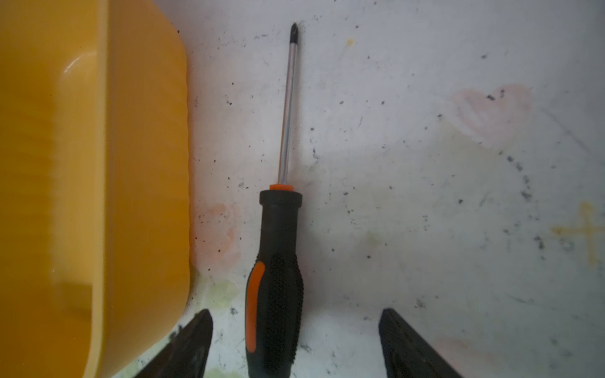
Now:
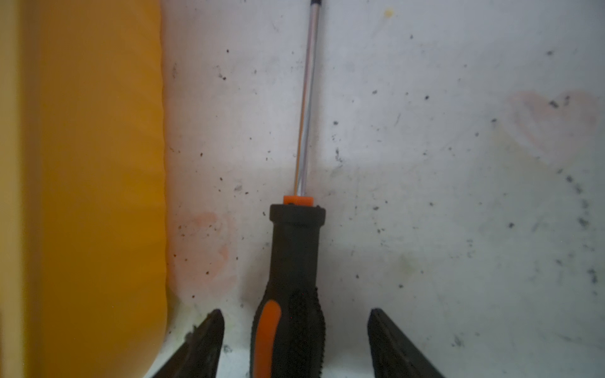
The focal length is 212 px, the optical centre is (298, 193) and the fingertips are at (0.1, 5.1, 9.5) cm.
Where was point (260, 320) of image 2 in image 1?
[250, 280]
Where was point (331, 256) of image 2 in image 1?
[312, 234]
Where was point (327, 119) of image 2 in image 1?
[306, 126]
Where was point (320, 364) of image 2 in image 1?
[298, 317]
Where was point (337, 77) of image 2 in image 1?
[312, 94]
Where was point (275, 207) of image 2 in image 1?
[263, 193]
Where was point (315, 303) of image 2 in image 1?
[293, 265]
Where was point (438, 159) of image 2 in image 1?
[395, 150]
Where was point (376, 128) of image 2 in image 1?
[343, 130]
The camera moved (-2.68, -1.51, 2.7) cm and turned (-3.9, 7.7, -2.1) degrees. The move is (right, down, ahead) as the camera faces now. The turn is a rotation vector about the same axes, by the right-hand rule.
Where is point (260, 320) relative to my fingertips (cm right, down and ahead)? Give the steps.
Match in image 1: (250, 280)
Lens distortion: small
Corrected for the turn = (250, 280) rotated by (3.9, -7.7, 2.1) degrees = (218, 264)
Shift in y = 264 - 320 = -56 px
Pixels from centre = 264 - 193 = 71 px
Depth = (focal length * move down - pixels from centre * move ahead) / shift = (212 * (-1.51) - 71 * 2.7) / (-56) = (-320.12 - 191.7) / (-56) = -511.82 / (-56) = 9.1 cm
Right of the camera ~ -1.6 cm
Down from the camera ~ 5.1 cm
Offset = (right, down, depth) - fingertips = (-1.6, 5.1, 9.1) - (0.1, 5.1, 9.5) = (-1.7, 0.0, -0.4) cm
Would the fingertips close on that exact spot? yes
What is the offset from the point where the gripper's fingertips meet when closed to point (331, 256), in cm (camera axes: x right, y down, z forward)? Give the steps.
Match in image 1: (312, 234)
Lens distortion: small
Corrected for the turn = (312, 234) rotated by (3.9, -7.7, 2.1) degrees = (282, 219)
Shift in x = 282 - 331 = -49 px
Pixels from centre = 282 - 298 = -16 px
Depth = (focal length * move right - pixels from centre * move ahead) / shift = (212 * (-2.68) - (-16) * 2.7) / (-49) = (-568.16 - (-43.2)) / (-49) = -524.96 / (-49) = 10.7 cm
Right of the camera ~ 1.7 cm
Down from the camera ~ 2.9 cm
Offset = (right, down, depth) - fingertips = (1.7, 2.9, 10.7) - (0.1, 5.1, 9.5) = (1.6, -2.2, 1.2) cm
Would the fingertips close on that exact spot? no
